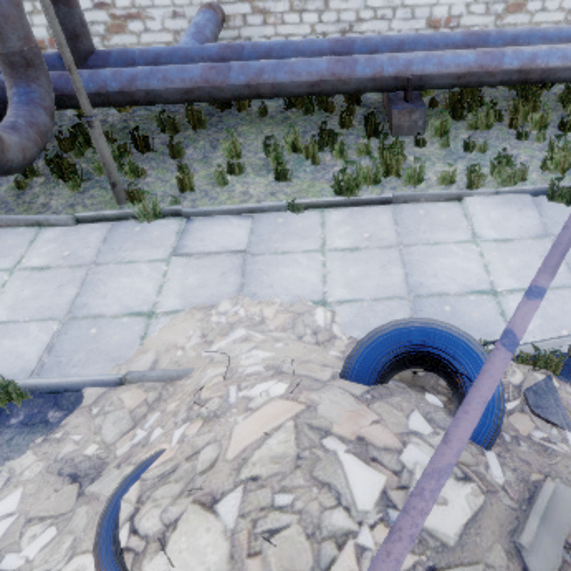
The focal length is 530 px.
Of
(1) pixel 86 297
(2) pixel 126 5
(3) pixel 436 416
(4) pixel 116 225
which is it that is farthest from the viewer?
(2) pixel 126 5

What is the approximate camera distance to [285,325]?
5.88 m

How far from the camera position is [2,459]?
5.14 meters

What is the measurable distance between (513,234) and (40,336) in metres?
5.85

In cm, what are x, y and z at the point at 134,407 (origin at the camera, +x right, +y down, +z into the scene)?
(-140, 119, 529)

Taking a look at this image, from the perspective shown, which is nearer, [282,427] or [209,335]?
[282,427]

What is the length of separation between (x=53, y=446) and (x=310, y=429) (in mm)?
2671

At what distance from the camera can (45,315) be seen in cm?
662

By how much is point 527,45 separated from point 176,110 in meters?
6.70

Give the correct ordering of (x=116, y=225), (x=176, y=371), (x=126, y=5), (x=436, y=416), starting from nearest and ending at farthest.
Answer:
(x=436, y=416) → (x=176, y=371) → (x=116, y=225) → (x=126, y=5)

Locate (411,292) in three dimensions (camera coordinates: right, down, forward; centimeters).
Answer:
(151, 9, 611)

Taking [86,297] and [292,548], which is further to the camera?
[86,297]

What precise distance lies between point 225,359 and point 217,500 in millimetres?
1893

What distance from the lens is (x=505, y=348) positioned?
66.8 inches

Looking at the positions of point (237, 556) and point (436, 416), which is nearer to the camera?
point (237, 556)

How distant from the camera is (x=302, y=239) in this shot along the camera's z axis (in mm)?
7171

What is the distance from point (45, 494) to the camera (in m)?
4.73

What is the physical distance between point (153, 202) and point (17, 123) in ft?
6.63

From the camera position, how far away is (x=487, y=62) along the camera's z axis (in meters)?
8.26

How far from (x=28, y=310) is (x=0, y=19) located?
3949 mm

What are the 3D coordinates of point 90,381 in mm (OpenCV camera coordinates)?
(-1880, 964, 5534)

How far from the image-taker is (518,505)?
3622 millimetres

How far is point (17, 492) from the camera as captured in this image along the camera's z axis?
15.7ft
